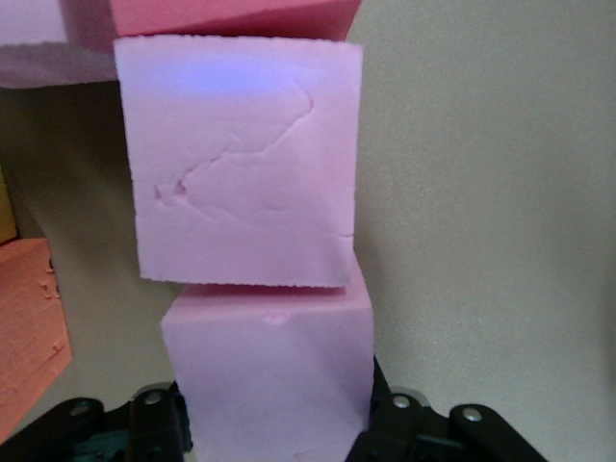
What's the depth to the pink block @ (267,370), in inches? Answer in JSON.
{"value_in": 4.3}
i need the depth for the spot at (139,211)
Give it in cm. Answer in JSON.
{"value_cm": 9.8}
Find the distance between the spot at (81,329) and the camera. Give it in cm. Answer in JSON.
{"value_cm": 17.3}
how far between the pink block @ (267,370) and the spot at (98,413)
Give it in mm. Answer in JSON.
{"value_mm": 49}
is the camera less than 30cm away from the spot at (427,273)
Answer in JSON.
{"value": true}
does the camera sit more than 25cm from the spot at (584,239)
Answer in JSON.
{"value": false}
